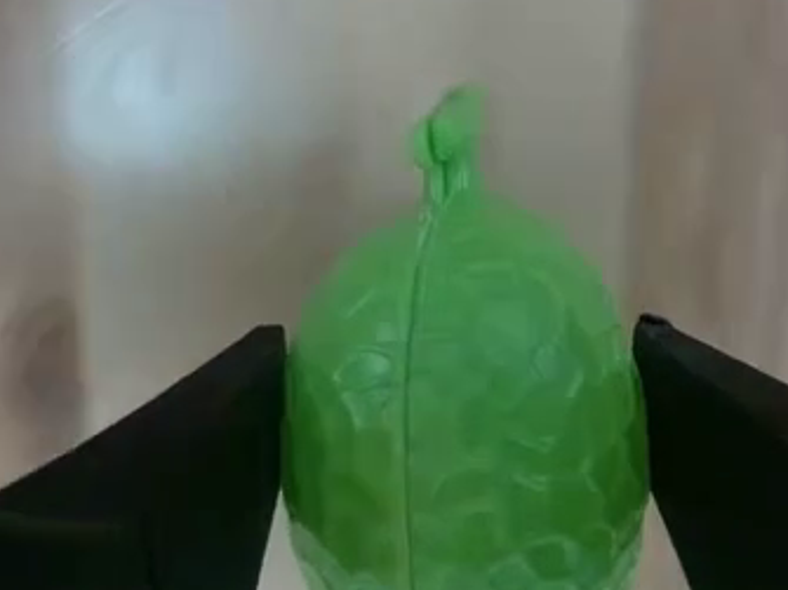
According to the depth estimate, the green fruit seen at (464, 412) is 3 in from the camera.
